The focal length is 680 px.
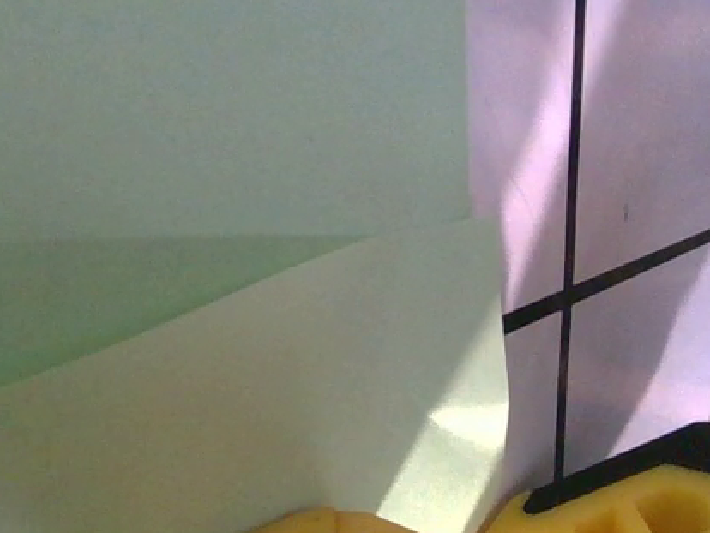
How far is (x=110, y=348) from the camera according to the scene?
6.7 centimetres

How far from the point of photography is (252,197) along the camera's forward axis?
7.8 cm

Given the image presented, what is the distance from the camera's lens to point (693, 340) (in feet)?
0.643

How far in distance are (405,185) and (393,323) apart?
0.020 metres

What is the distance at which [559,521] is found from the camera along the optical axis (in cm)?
11.8

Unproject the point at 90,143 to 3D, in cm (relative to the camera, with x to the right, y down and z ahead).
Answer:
(-2.5, -1.2, 6.3)

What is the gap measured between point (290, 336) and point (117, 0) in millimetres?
42

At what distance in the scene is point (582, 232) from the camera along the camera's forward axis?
13.8 cm

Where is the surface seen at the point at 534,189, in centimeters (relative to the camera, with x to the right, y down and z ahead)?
(3.1, -1.3, 12.2)

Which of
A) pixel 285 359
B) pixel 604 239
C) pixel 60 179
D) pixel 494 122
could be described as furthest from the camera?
pixel 604 239

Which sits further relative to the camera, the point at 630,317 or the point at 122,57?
the point at 630,317

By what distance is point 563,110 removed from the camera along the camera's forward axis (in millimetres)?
126

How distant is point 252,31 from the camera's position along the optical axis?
0.075 meters

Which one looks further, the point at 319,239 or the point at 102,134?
the point at 319,239

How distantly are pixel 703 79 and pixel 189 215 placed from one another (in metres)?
0.150

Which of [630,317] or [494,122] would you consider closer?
[494,122]

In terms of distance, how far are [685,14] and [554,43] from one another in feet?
0.191

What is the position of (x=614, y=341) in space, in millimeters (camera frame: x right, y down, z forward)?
(59, 17, 156)

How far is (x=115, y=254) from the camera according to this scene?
67 millimetres

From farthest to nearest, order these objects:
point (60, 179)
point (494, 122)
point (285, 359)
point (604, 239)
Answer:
point (604, 239) > point (494, 122) > point (285, 359) > point (60, 179)

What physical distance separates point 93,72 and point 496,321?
7.7 centimetres

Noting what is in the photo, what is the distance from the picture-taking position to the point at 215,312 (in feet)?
0.249
